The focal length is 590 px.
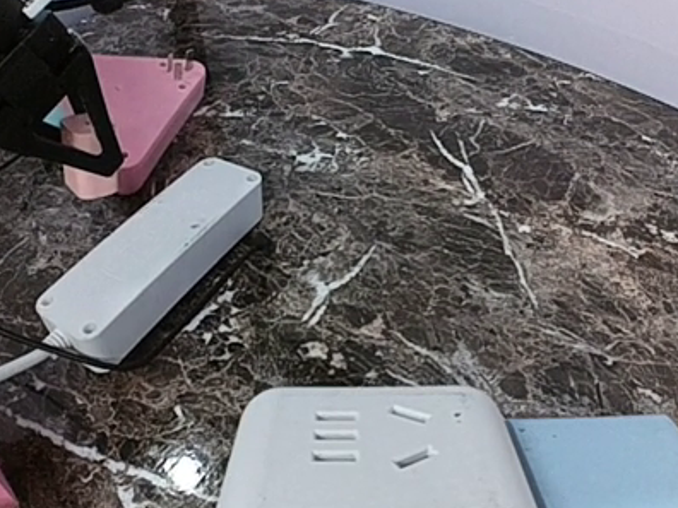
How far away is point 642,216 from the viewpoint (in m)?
0.378

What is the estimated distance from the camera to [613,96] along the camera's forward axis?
472 millimetres

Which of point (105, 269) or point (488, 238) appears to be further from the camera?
point (488, 238)

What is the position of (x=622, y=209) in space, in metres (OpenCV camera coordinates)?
(0.200, -0.033, 0.381)

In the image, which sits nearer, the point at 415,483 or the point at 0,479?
the point at 415,483

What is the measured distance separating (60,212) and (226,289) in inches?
6.28

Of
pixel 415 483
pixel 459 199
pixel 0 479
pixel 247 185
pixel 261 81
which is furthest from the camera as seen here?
pixel 261 81

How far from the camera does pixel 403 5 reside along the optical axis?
604 mm

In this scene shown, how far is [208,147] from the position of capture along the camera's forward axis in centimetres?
44.2

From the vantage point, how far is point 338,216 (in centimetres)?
38.8

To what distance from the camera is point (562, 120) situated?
0.448m

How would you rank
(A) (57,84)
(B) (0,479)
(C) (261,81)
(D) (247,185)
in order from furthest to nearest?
(C) (261,81) > (D) (247,185) > (A) (57,84) > (B) (0,479)

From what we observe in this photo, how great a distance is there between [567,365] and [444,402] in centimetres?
22.4

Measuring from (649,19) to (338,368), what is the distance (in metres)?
0.420

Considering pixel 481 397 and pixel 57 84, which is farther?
pixel 57 84

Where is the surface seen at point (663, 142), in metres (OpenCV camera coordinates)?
(0.267, -0.096, 0.429)

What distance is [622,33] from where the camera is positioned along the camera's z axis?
1.579 ft

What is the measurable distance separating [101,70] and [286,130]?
17.7 centimetres

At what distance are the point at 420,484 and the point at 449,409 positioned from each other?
0.92 inches

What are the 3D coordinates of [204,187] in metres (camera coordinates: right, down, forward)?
(-0.085, -0.042, 0.363)

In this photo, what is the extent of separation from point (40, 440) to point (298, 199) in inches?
8.95

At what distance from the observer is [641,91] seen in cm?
50.6

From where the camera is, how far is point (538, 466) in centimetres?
10.5
